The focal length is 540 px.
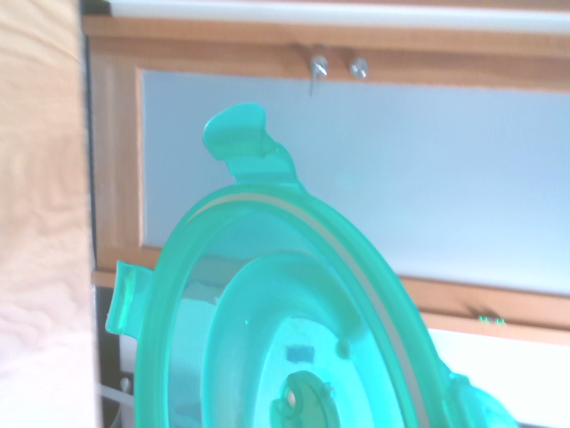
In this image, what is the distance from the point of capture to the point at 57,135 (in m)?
0.45

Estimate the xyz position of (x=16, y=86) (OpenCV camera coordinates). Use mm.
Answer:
(-196, -89, 397)

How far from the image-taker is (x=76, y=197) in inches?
18.70

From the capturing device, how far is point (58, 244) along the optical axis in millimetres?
458

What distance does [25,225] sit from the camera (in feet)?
1.37

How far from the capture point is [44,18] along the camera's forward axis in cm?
42.1

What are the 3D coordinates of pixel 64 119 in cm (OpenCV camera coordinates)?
(-18.4, -7.4, 45.2)

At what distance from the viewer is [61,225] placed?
45.9 centimetres

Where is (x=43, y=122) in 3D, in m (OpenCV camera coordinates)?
(-0.190, -0.068, 0.427)

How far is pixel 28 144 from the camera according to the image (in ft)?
1.36

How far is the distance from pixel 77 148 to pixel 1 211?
100mm

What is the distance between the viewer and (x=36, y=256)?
43.2 centimetres

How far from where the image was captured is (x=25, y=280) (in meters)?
0.42
